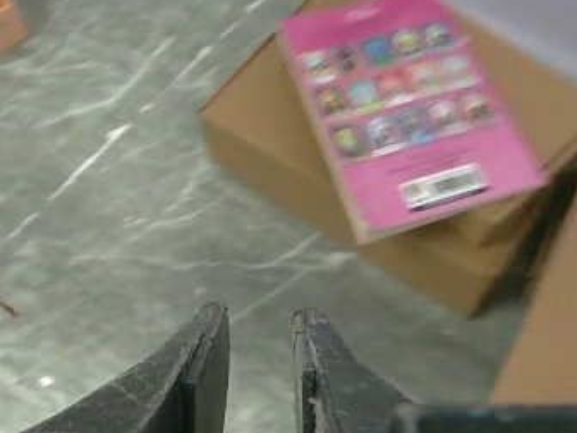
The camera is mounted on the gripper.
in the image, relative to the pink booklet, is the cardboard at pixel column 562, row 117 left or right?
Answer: right
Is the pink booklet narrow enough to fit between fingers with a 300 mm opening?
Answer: Yes.
